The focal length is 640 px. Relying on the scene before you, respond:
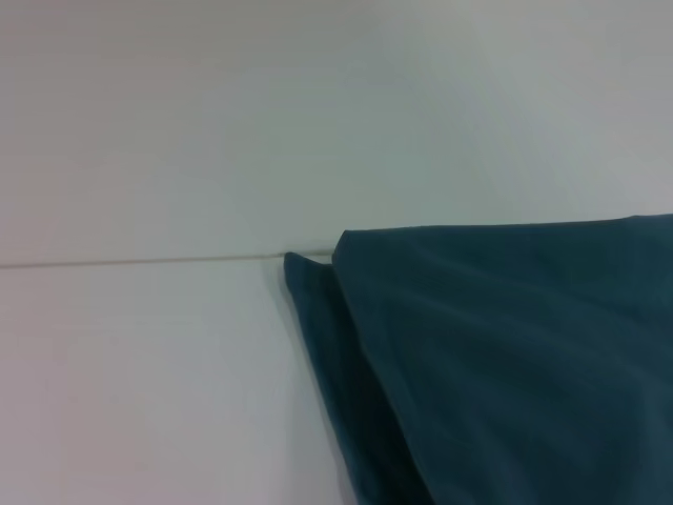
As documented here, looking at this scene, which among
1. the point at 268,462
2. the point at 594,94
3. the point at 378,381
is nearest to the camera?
the point at 268,462

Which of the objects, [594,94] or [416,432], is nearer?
[416,432]

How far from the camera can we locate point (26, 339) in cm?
25.6

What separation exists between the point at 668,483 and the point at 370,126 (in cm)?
27.6

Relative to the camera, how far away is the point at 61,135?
1.182ft

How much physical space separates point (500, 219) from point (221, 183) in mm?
166

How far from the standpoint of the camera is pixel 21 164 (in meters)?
0.34

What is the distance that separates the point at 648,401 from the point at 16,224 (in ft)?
0.99

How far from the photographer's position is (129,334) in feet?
0.88

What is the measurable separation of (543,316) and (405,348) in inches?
3.34

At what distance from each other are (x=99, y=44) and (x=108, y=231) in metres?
0.20

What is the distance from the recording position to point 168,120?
39.4cm

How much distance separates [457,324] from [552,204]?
147 millimetres

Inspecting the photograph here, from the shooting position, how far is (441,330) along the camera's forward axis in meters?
0.30

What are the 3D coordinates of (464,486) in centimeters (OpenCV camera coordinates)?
(5.0, 8.6, 24.2)

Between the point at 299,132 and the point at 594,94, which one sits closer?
the point at 299,132

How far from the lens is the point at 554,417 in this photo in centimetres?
27.8

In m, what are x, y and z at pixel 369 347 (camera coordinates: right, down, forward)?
(0.018, 0.040, 0.283)

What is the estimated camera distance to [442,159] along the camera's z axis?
426 millimetres

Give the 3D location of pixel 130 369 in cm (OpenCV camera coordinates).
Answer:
(-7.9, 4.5, 25.5)

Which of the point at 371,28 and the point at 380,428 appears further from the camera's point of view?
the point at 371,28

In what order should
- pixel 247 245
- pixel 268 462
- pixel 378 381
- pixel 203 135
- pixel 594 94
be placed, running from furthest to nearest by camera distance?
pixel 594 94, pixel 203 135, pixel 247 245, pixel 378 381, pixel 268 462

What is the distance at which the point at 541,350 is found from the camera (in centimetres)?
30.7
